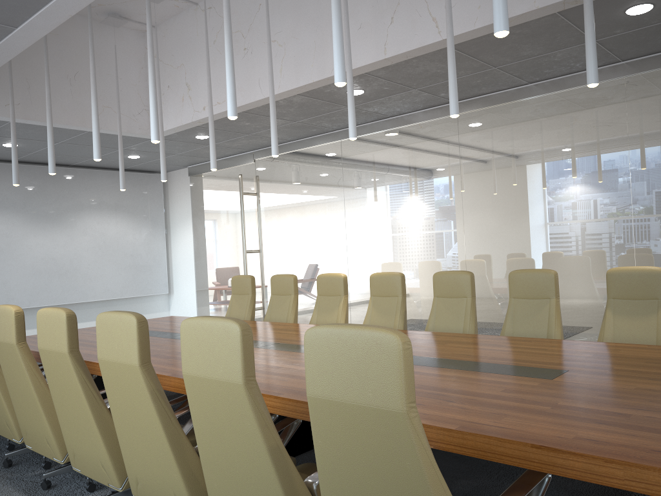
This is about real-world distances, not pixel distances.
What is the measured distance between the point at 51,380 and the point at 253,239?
6624 millimetres

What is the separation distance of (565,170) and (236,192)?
589 cm

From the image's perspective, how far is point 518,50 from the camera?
5.55 metres

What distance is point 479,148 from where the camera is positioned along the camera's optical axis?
286 inches

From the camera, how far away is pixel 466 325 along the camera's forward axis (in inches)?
212

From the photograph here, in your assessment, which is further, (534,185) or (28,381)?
(534,185)

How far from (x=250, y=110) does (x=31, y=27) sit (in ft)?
10.3

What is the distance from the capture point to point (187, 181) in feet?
37.8

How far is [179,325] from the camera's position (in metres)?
6.63

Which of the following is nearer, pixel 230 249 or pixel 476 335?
pixel 476 335

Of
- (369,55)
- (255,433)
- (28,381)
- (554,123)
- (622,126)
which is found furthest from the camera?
(554,123)

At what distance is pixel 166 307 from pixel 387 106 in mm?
6953

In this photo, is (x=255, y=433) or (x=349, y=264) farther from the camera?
(x=349, y=264)

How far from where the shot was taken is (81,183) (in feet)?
34.8

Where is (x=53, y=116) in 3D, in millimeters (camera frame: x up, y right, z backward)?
(1684, -3545, -7336)

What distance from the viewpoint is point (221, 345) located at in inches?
94.0

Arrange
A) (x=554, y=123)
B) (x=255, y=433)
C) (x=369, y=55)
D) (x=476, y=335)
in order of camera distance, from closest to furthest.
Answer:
(x=255, y=433), (x=476, y=335), (x=369, y=55), (x=554, y=123)

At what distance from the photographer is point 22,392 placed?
13.5ft

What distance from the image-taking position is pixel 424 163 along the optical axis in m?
7.80

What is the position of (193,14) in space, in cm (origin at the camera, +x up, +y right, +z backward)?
(308, -180, -755)

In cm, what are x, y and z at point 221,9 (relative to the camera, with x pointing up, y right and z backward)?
(299, -137, -717)

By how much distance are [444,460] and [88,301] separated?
842 centimetres

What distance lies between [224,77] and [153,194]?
5197 millimetres
